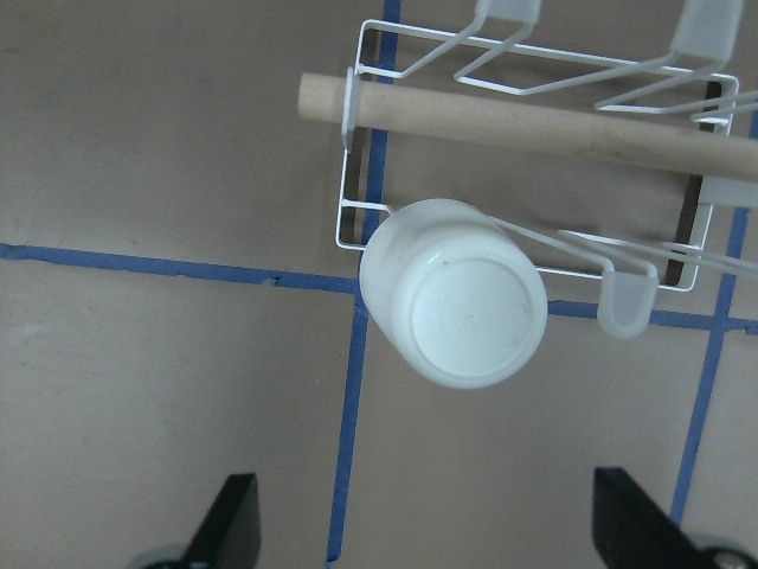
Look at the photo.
Query: How far is the wooden rod at (533, 123) from me, looking through this camera?
A) 8.7 cm B) 16.8 cm
Result: B
Query: Left or right: where is the wooden rod at (533, 123) relative to the jaws?
A) left B) right
Result: B
Query: Does pointing the jaws straight at the wooden rod at (533, 123) require an upward or a downward shift in the gripper camera image?
A) up B) down
Result: A
